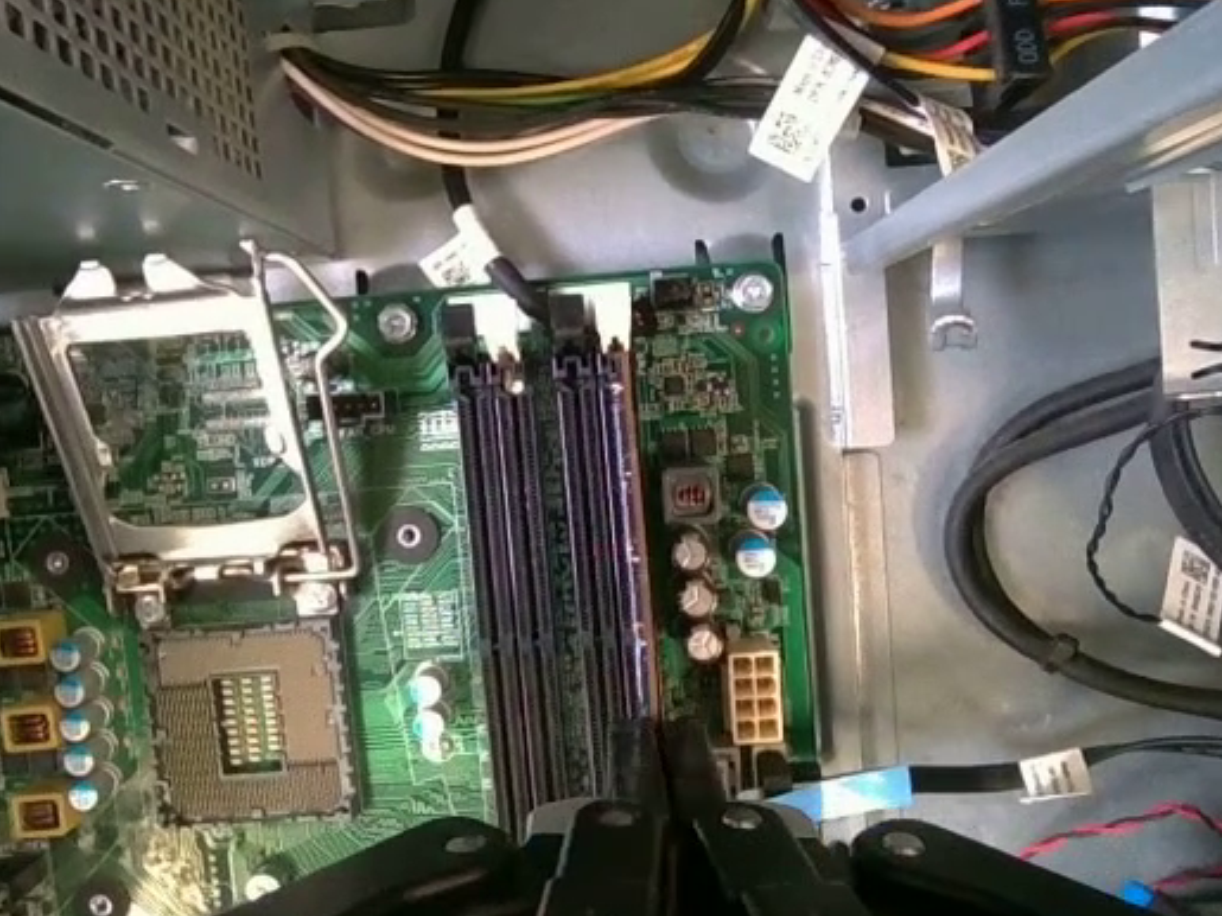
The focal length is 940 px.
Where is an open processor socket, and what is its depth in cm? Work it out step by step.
Location: (250, 724)
Edges: (245, 629), (258, 816)
Size in pixels = sqrt((258 - 245)**2 + (816 - 629)**2) = 187 px
Physical size ~ 4.1 cm
Depth = focal length * physical size / size in pixels = 940 * 4.1 / 187 = 20.6 cm
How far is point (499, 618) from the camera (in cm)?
19.0
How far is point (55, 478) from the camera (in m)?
0.195
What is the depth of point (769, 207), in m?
0.198
